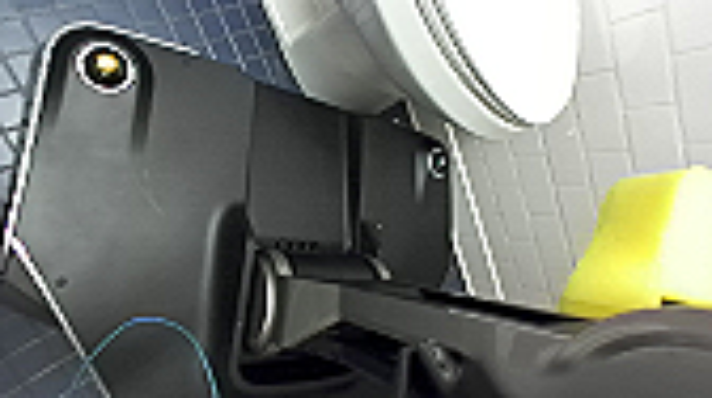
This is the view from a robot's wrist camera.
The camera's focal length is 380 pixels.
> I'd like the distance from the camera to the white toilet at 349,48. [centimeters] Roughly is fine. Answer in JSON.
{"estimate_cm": 72}
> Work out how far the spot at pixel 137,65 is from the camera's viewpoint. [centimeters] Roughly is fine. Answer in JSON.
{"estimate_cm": 43}
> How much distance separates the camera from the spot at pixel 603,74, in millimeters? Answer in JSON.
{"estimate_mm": 689}
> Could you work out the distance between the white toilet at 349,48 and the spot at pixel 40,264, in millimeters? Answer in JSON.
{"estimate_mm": 584}
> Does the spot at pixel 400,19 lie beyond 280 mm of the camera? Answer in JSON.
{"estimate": true}
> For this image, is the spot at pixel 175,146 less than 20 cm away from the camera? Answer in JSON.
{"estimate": false}
